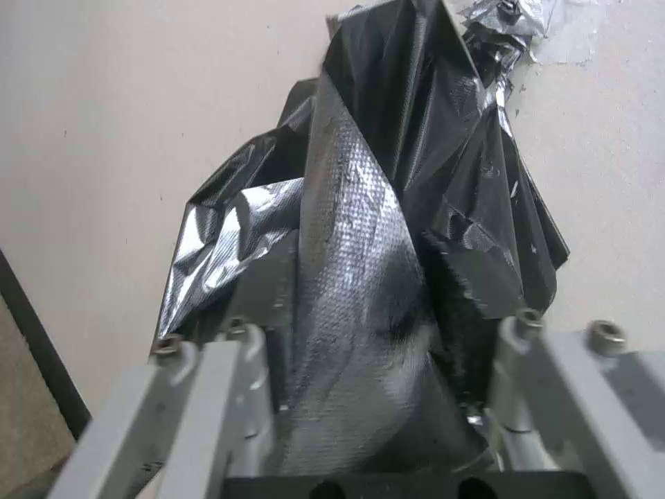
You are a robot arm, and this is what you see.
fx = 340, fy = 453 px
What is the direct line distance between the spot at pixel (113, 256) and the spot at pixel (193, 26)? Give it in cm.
32.1 cm
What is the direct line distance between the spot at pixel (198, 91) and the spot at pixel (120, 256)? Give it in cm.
26.3 cm
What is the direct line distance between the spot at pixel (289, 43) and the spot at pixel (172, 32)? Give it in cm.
20.2 cm
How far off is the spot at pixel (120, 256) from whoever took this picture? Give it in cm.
It's 56.7 cm away.
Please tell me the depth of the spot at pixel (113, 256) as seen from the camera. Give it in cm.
Somewhere near 57.4 cm.
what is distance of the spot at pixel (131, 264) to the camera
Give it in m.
Looks like 0.555 m.
